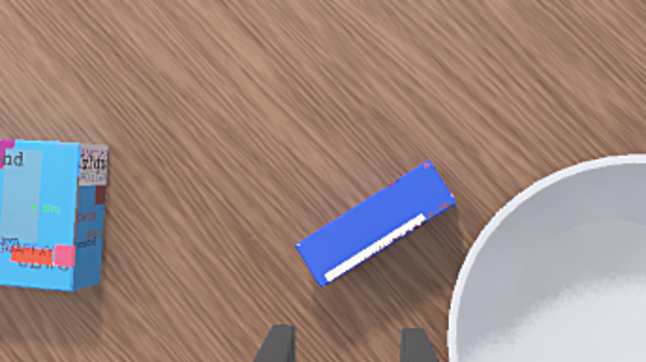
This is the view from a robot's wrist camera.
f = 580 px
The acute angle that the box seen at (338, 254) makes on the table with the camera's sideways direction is 33°.
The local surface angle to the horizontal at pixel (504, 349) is 35°.
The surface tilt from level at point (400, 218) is 0°.
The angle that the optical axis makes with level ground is 78°.
